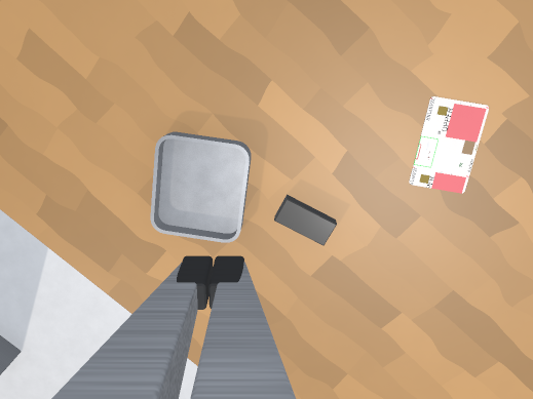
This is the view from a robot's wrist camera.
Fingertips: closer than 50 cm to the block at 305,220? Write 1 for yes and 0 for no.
1
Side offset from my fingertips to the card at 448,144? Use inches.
7.4 in right
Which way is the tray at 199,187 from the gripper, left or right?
left
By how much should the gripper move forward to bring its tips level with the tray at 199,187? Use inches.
10.9 in
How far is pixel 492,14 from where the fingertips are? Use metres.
0.355 m
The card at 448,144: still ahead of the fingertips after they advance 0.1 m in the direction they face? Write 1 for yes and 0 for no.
1
